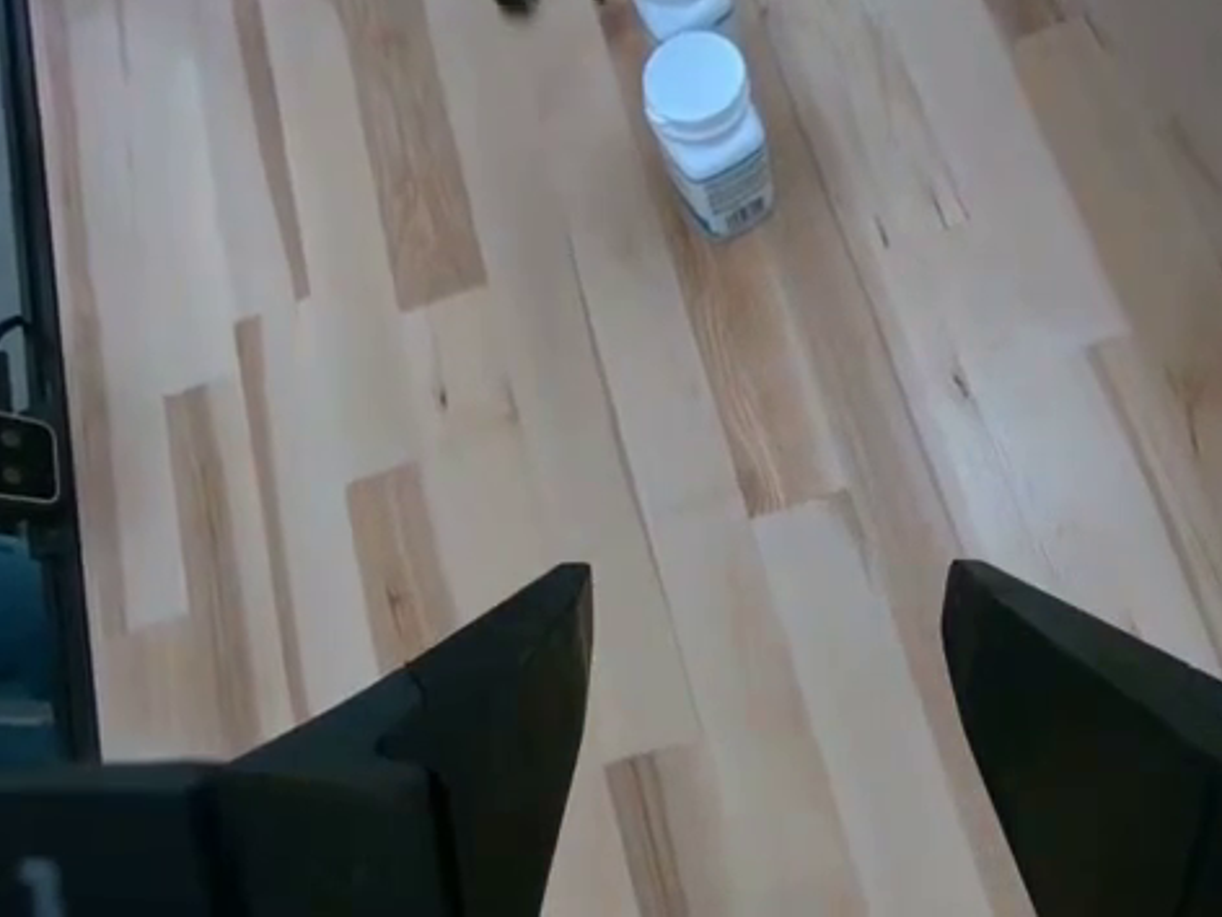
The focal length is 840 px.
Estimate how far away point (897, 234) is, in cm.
37.9
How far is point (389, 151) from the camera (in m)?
0.435
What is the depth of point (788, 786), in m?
0.336
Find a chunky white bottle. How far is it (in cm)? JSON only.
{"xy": [697, 91], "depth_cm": 31.8}
